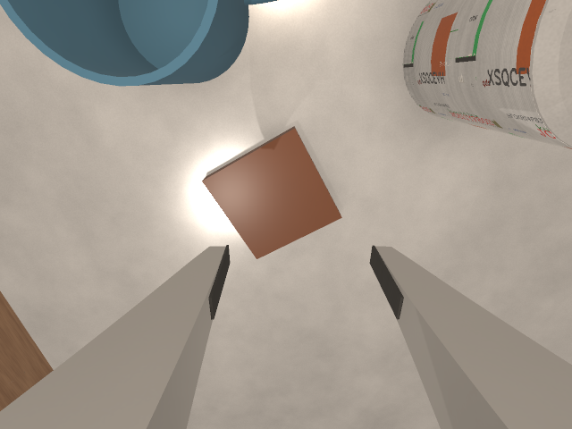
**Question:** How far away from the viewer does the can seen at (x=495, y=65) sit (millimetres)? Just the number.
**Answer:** 102

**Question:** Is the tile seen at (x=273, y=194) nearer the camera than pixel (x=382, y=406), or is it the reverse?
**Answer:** tile seen at (x=273, y=194)

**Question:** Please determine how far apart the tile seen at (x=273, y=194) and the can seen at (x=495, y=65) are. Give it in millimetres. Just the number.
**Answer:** 136

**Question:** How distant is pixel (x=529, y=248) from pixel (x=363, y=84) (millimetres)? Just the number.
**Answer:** 189

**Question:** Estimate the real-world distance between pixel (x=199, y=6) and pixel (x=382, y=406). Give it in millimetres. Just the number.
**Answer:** 381

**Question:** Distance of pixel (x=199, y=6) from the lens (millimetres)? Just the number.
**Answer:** 166

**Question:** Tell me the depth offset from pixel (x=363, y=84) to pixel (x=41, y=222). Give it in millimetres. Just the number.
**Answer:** 36

